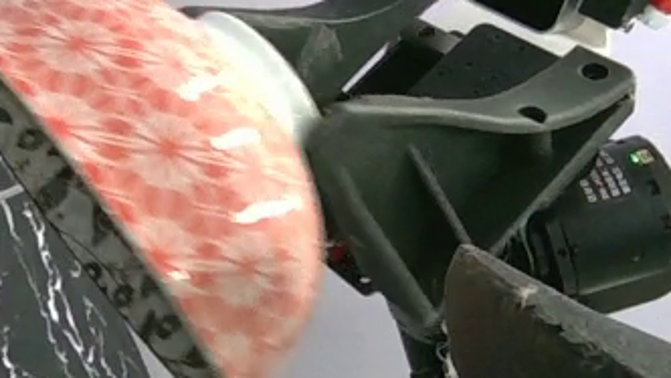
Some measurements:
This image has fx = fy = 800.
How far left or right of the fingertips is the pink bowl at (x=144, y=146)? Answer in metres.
0.012 metres to the left or so.
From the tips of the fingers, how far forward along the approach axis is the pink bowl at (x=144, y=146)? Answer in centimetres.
Around 0.9 centimetres forward.
